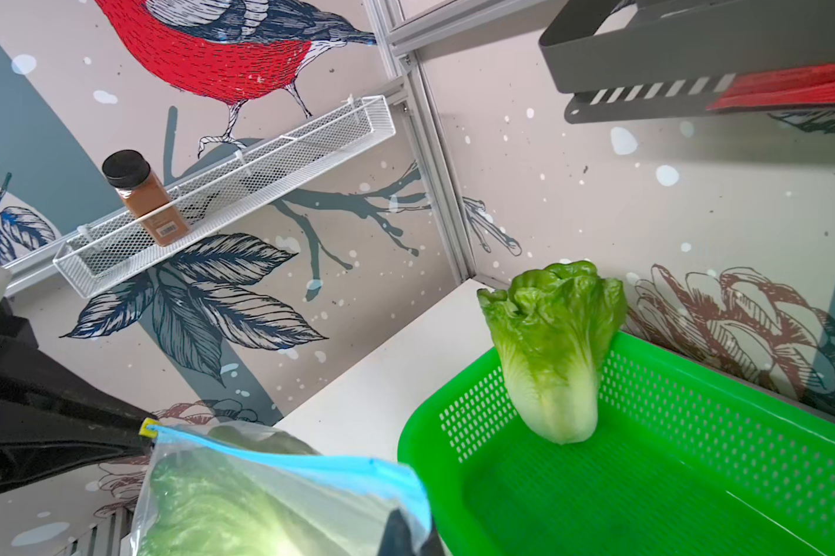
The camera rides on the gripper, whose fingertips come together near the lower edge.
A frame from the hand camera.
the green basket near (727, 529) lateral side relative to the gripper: right
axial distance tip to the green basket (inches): 6.4
